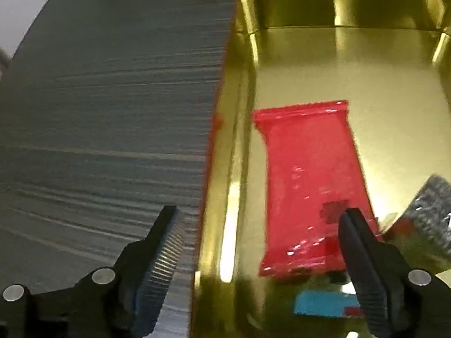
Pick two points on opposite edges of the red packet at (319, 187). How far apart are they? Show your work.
True span ≈ 5.3 cm
Edges: (266, 194), (364, 182)
Span in the image = √((364 − 266)² + (194 − 182)²) = 99 px
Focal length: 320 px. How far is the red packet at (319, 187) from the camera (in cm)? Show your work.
Distance from the camera = focal length × true span ÷ span in the image = 320 × 5.3 ÷ 99 = 17.1 cm
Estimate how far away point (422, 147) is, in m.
0.194
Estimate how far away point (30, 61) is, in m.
0.303
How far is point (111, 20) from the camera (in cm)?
30.8
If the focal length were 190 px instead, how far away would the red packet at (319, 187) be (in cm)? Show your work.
Distance from the camera = focal length × true span ÷ span in the image = 190 × 5.3 ÷ 99 = 10.2 cm
